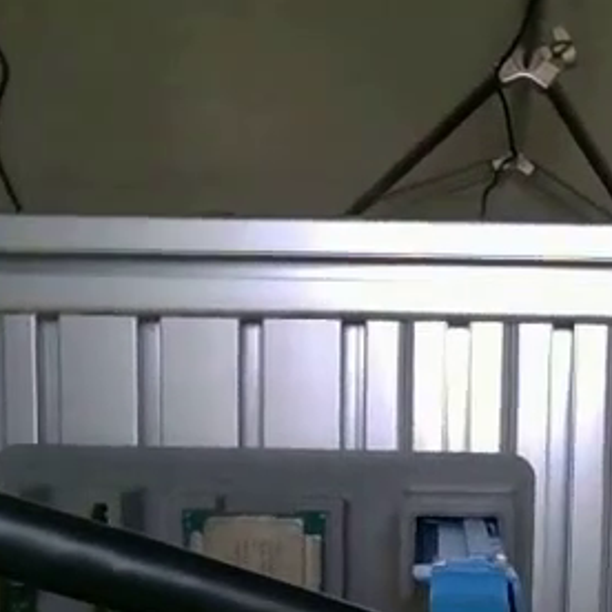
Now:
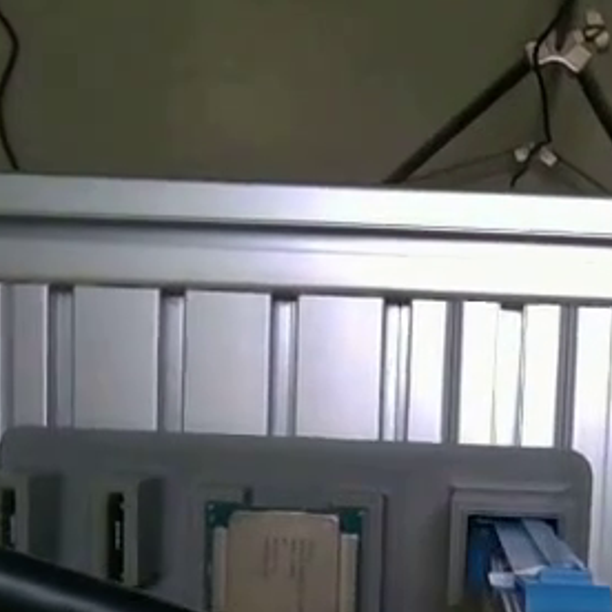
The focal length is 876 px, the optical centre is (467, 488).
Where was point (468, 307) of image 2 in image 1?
[419, 326]
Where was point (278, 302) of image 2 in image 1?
[245, 326]
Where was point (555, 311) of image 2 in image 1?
[498, 328]
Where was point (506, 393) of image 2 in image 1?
[457, 404]
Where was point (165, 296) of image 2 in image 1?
[142, 322]
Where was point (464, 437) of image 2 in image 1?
[418, 445]
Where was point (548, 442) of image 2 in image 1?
[494, 448]
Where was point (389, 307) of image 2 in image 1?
[346, 327]
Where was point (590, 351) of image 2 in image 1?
[531, 363]
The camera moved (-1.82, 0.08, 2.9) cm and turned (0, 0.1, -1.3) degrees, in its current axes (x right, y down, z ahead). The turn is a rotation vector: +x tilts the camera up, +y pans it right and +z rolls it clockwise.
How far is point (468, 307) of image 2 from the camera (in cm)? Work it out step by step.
Same point in image 1: (419, 326)
Lens distortion: small
With the camera's turn undone = (419, 326) rotated by (0, -0.1, 1.3) degrees = (421, 325)
Shift in x = 421 - 468 = -47 px
Pixels from centre = 421 - 467 = -46 px
Depth = (focal length × move right - pixels from centre × move ahead) / shift = (876 × (-1.82) - (-46) × 2.9) / (-47) = (-1594.32 - (-133.4)) / (-47) = -1460.92 / (-47) = 31.1 cm
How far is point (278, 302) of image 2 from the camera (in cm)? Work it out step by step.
Same point in image 1: (245, 326)
Lens distortion: small
With the camera's turn undone = (245, 326) rotated by (0, -0.1, 1.3) degrees = (247, 321)
Shift in x = 247 - 278 = -31 px
Pixels from centre = 247 - 467 = -220 px
Depth = (focal length × move right - pixels from centre × move ahead) / shift = (876 × (-1.82) - (-220) × 2.9) / (-31) = (-1594.32 - (-638)) / (-31) = -956.32 / (-31) = 30.8 cm
